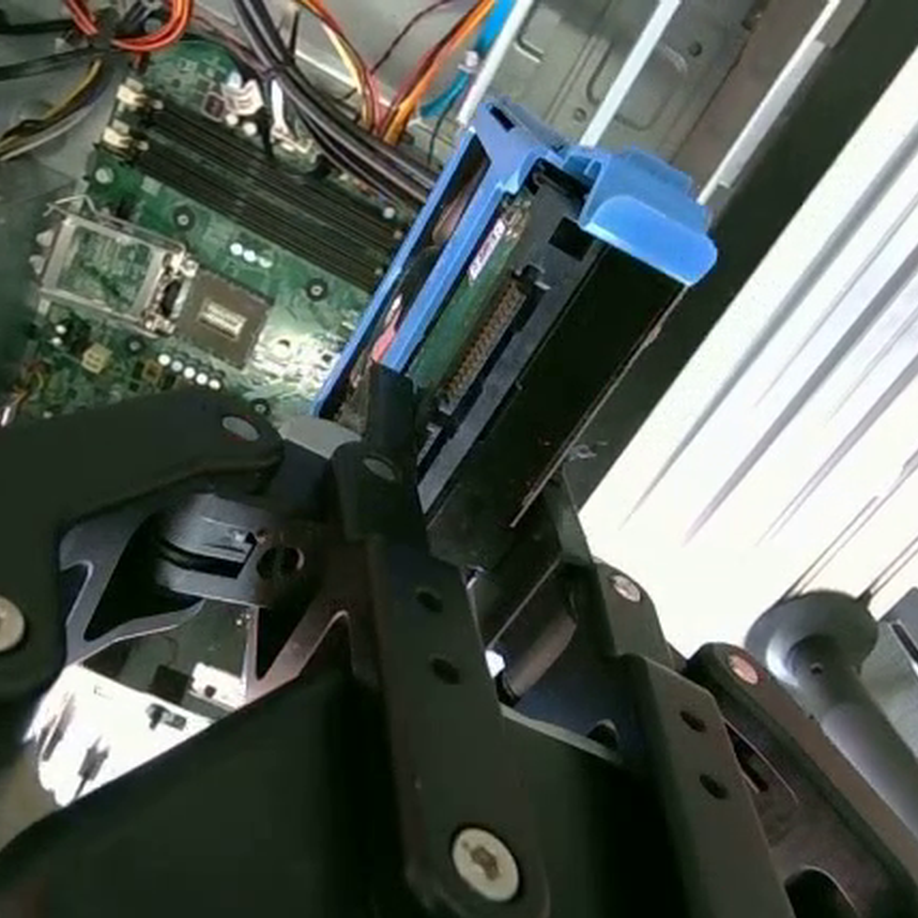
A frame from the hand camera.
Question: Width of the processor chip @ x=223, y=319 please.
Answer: 43 mm.

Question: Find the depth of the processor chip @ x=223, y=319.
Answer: 445 mm.

